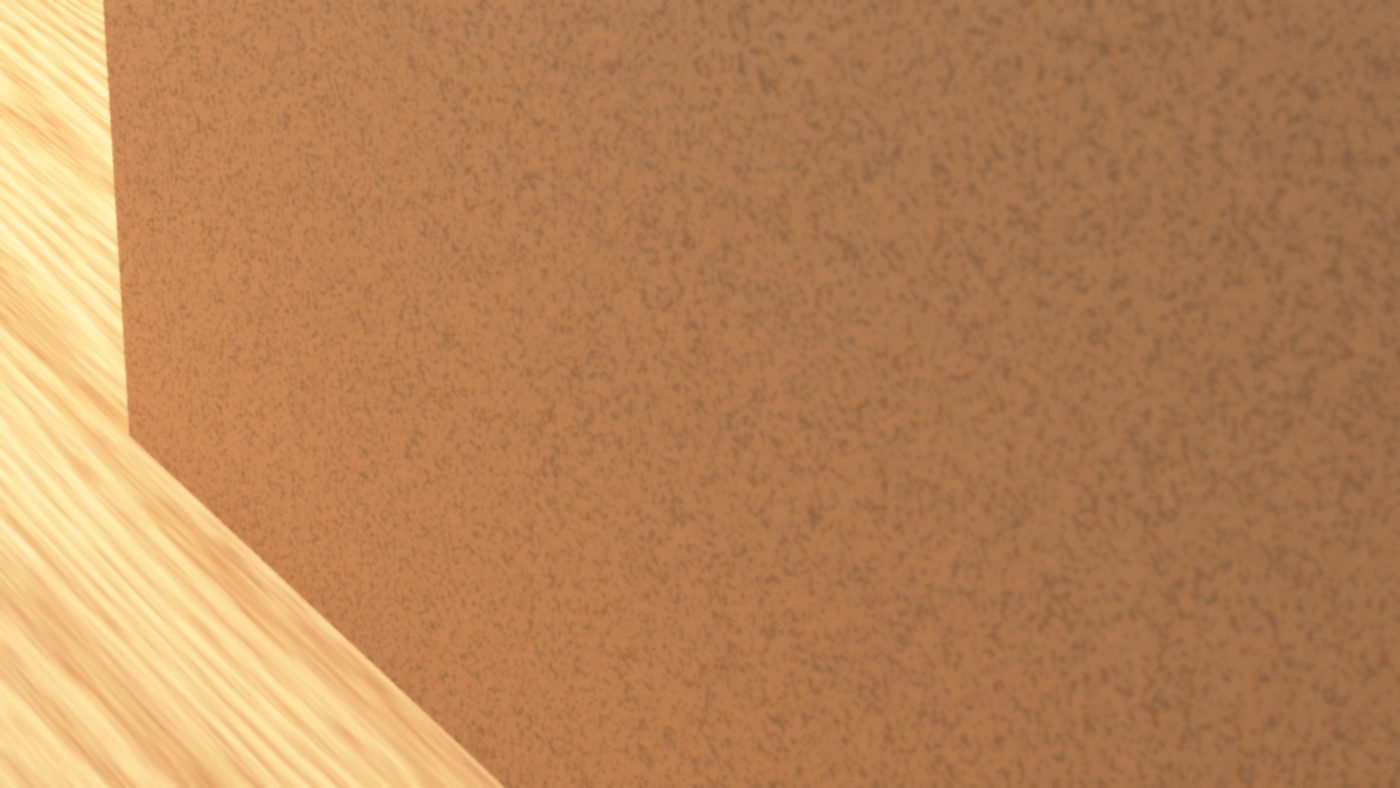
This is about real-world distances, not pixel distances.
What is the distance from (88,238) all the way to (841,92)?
0.937ft

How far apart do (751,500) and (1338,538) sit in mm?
90

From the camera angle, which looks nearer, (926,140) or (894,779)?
(926,140)

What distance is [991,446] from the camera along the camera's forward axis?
281mm

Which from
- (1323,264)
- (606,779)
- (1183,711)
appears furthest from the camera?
(606,779)

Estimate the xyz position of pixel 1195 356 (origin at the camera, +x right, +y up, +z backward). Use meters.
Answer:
(0.044, 0.003, -0.253)

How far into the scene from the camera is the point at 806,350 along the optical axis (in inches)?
11.94

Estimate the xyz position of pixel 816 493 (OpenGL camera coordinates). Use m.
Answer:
(0.013, -0.011, -0.308)

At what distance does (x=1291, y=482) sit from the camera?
247mm

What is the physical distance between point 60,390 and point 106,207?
3.04 inches

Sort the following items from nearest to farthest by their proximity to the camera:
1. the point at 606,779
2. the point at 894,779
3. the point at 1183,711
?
the point at 1183,711 < the point at 894,779 < the point at 606,779

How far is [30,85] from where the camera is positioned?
0.61 metres

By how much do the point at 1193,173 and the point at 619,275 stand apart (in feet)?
0.32

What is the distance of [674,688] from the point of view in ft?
1.13

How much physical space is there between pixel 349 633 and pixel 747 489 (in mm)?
117

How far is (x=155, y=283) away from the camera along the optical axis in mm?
447

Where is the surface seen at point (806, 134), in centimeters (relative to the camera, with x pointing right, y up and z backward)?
(1.1, 2.7, -29.4)

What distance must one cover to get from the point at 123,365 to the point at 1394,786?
0.982ft

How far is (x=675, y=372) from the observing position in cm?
32.6

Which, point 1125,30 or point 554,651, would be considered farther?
point 554,651

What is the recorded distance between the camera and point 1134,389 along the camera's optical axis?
26.1 centimetres

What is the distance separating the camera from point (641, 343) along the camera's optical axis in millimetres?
331

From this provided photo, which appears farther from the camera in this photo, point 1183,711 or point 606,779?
point 606,779
